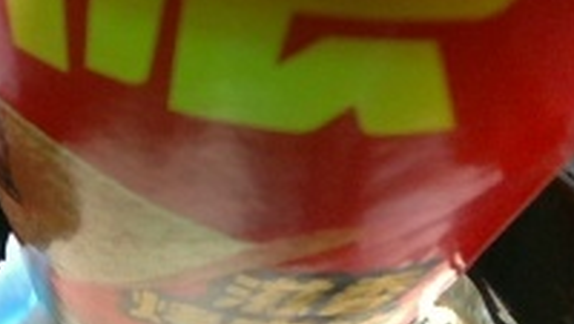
further back: point (44, 41) or point (130, 276) = point (130, 276)
further back: point (38, 50) or point (165, 299) = point (165, 299)
range point (314, 139) to point (84, 73) = 1.7 cm
point (84, 73) distance to camera = 4.2 cm
measured depth of point (314, 139) = 4.5 cm
distance camera to point (70, 242) = 6.1 cm
true distance point (130, 276) to point (70, 242) = 0.7 cm
